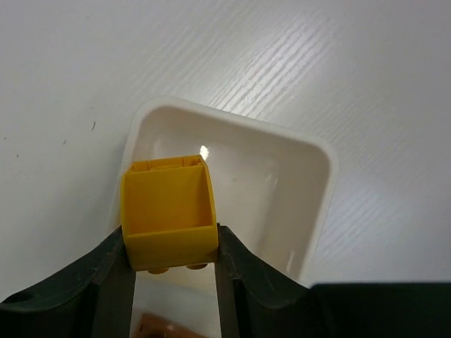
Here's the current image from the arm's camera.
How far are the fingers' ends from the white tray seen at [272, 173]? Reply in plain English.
Around 92 mm, I'd say.

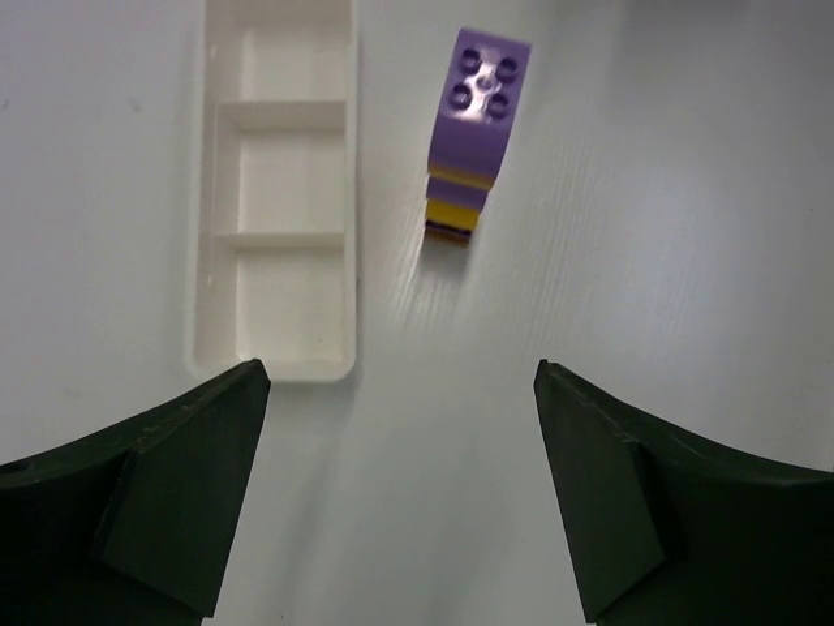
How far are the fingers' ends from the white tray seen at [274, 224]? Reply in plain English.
Around 243 mm, I'd say.

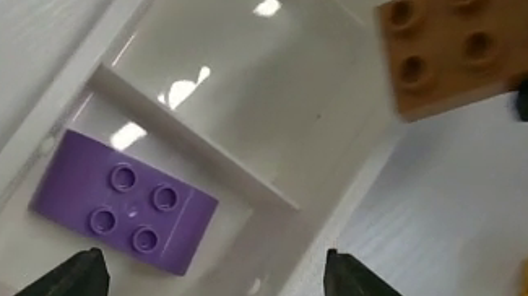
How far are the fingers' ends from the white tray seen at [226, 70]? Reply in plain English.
Around 120 mm, I'd say.

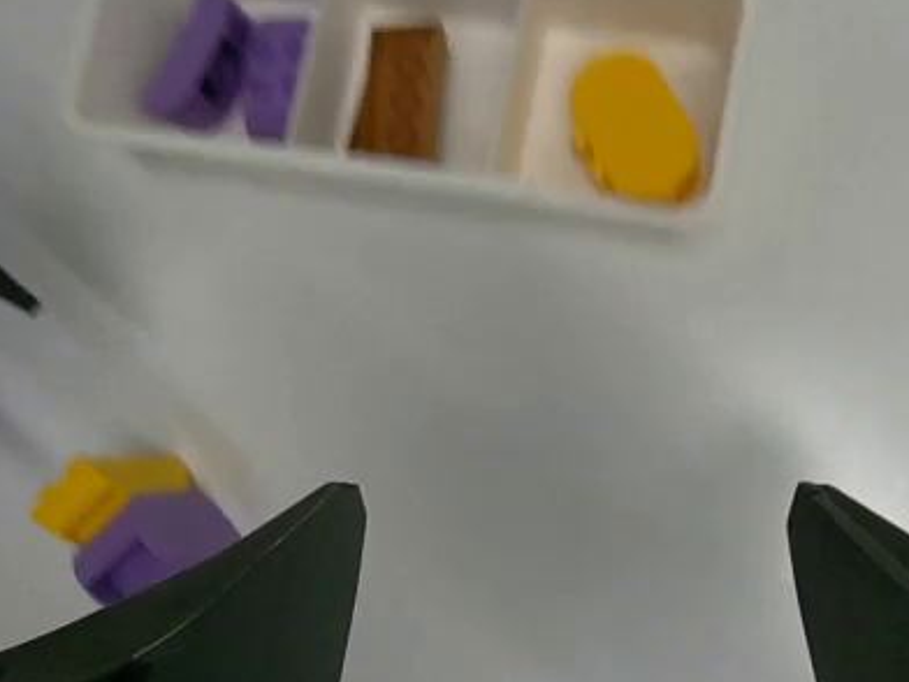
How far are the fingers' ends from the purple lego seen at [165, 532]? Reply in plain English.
Around 268 mm, I'd say.

